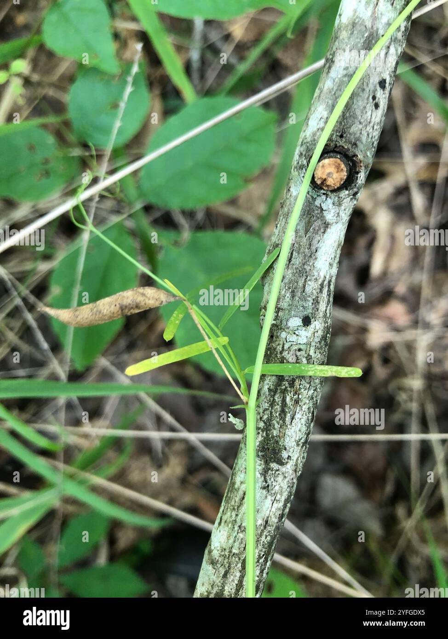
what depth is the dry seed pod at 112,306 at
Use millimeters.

about 149 mm

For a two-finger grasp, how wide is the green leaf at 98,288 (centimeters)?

about 2.8 cm

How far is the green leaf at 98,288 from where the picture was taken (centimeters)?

about 20.9 cm

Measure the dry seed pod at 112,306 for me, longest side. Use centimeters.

about 3.4 cm

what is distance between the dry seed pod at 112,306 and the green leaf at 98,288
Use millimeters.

about 62 mm

